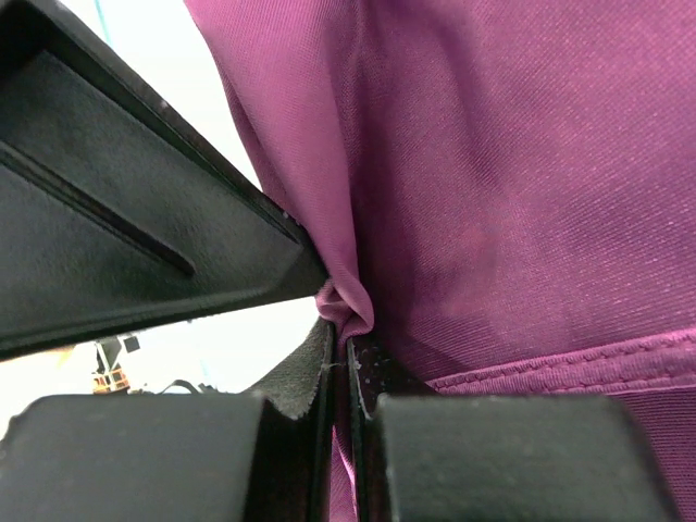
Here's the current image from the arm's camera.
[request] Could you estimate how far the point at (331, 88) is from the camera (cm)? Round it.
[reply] Maybe 10 centimetres.
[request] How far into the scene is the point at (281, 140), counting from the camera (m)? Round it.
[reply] About 0.10 metres.
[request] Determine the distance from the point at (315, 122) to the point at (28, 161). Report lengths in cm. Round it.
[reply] Close to 6 centimetres.
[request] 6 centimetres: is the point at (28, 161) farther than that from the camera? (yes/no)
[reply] yes
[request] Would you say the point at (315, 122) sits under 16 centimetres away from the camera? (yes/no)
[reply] yes
